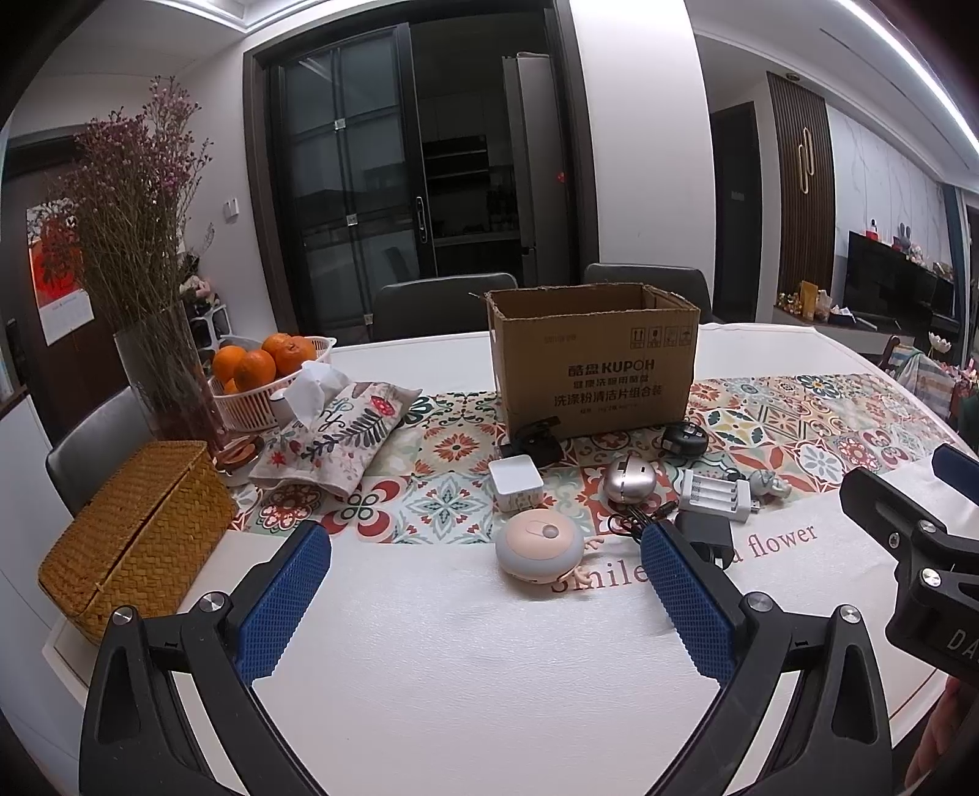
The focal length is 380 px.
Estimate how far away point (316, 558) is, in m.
0.099
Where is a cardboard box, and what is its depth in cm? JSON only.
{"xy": [603, 357], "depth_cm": 37.5}
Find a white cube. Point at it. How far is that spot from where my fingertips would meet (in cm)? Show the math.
Where the fingertips would meet: at (484, 514), depth: about 13.1 cm
White cube: at (518, 485), depth: about 34.0 cm
Ahead = object depth - fingertip depth = 34.0 - 13.1 = 20.9 cm
Right of the fingertips: about 3.1 cm
Down from the fingertips: about 2.8 cm
Distance = sqrt(ahead^2 + right^2 + down^2) = sqrt(20.9^2 + 3.1^2 + 2.8^2) = 21.3 cm
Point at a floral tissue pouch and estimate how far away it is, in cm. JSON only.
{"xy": [331, 454], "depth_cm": 35.8}
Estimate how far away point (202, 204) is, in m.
1.278
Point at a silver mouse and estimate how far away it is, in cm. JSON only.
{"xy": [630, 476], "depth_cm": 32.2}
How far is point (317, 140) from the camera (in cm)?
126.2
